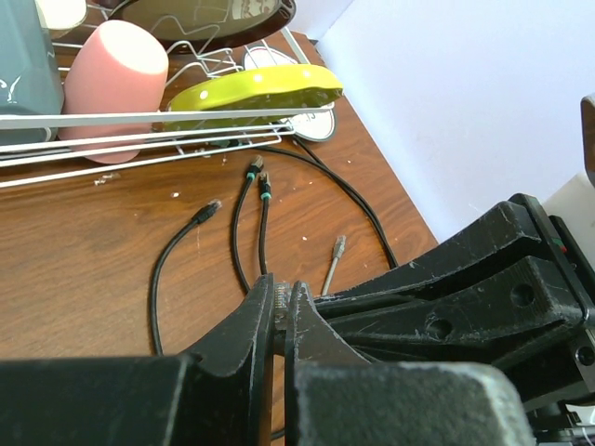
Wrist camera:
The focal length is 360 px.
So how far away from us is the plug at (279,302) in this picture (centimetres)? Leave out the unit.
12.5
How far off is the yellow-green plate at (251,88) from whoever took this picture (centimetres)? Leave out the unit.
29.8
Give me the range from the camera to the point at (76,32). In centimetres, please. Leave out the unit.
37.9
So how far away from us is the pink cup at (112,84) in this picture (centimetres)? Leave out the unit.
27.4
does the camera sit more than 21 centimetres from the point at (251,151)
Yes
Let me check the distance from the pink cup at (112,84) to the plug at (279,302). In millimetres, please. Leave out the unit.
243
